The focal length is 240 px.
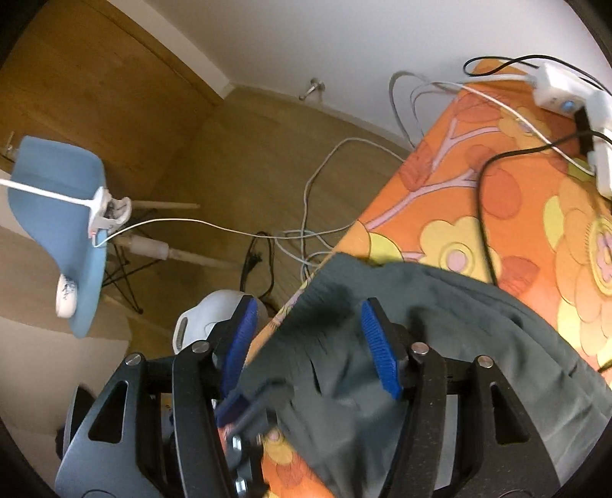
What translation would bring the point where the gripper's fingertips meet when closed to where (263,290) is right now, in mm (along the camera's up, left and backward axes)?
(-99, 120, -506)

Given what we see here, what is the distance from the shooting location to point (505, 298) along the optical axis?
0.112 metres

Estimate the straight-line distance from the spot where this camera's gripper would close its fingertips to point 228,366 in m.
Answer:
0.066

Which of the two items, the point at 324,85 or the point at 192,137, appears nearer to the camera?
the point at 324,85

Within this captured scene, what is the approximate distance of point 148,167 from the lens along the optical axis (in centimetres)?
119.6

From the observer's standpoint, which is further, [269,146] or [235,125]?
[235,125]

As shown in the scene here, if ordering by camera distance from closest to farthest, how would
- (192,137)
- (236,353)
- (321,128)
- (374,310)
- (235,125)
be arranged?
1. (236,353)
2. (374,310)
3. (321,128)
4. (235,125)
5. (192,137)

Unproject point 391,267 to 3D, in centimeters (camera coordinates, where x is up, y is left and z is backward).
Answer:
(-1.9, -5.9, -15.9)

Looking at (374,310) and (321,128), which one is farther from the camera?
(321,128)

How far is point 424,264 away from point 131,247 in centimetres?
60.9

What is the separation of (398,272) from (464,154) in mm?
115

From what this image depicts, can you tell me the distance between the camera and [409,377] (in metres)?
0.063

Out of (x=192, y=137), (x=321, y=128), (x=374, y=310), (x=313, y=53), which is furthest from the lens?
(x=192, y=137)

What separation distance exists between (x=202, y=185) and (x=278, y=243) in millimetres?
539

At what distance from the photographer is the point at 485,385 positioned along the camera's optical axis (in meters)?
0.047

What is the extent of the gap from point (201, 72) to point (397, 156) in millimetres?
1212

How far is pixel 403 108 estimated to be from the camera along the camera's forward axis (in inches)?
15.58

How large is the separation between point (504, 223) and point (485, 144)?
73mm

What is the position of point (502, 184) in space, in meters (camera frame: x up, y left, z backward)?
(0.044, -0.153, -0.135)

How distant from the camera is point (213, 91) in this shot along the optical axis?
44.49 inches

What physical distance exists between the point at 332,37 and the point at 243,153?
614 mm

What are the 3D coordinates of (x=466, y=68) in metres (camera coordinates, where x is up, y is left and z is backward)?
(0.216, -0.199, -0.186)

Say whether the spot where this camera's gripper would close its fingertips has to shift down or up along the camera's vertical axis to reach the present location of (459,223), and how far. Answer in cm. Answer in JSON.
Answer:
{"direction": "up", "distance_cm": 4.9}

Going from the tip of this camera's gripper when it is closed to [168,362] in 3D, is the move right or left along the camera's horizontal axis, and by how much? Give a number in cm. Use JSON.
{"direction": "left", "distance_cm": 5.2}

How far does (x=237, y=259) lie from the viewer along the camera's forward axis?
0.719 meters

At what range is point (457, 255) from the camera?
14.4 cm

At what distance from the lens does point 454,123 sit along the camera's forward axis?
0.167 m
